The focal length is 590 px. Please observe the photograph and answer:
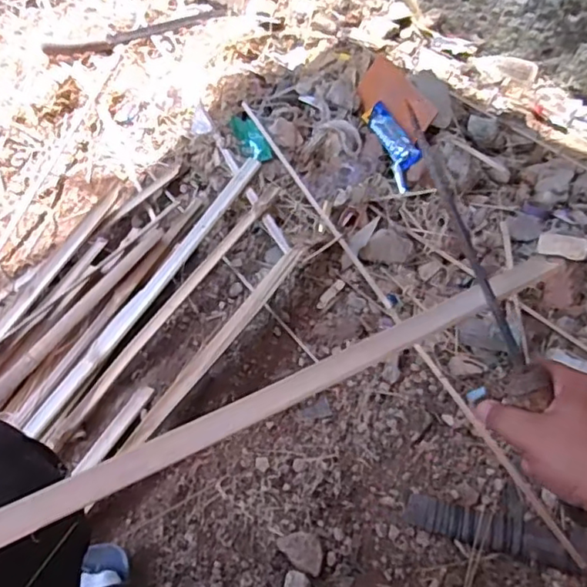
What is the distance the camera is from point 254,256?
103.1cm

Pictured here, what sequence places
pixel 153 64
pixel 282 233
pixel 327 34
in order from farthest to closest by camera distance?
pixel 327 34
pixel 153 64
pixel 282 233

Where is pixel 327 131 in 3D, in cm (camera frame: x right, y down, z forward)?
(6.4, -30.9, 112.1)

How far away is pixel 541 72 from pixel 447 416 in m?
0.89

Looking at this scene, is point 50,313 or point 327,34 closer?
point 50,313

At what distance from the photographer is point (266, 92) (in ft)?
3.82

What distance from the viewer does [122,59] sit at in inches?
47.49

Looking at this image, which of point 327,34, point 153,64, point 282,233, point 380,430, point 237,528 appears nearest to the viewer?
point 237,528

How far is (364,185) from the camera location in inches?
41.95

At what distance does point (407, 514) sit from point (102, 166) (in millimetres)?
812

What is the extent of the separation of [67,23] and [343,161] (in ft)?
2.21

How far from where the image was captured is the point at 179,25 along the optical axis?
4.166 feet

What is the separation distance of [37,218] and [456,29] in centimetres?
105.0

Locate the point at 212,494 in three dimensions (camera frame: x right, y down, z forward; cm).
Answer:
(-11.0, 27.5, 80.3)

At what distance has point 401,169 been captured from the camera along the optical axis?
1.07 m

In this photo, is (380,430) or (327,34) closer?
(380,430)

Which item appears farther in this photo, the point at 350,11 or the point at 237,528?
the point at 350,11

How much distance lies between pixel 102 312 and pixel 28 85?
546 millimetres

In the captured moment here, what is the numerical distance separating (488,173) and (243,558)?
80.4 cm

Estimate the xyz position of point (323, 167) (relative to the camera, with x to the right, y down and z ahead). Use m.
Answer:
(0.057, -0.234, 1.092)

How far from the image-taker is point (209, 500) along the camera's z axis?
798 millimetres

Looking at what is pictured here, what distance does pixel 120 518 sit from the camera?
76.8 centimetres

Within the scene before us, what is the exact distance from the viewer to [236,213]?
1057mm
